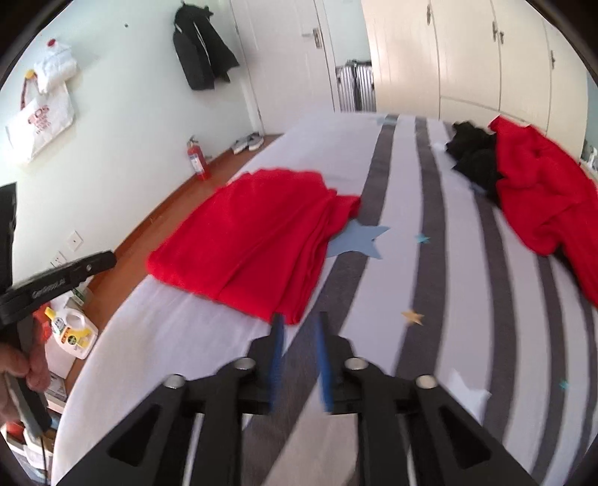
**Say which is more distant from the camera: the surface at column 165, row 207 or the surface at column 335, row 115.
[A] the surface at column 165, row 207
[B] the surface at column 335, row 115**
A

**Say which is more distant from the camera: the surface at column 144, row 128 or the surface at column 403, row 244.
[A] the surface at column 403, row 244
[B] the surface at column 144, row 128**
B

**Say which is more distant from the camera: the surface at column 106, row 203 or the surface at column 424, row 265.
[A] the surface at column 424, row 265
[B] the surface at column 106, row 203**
B

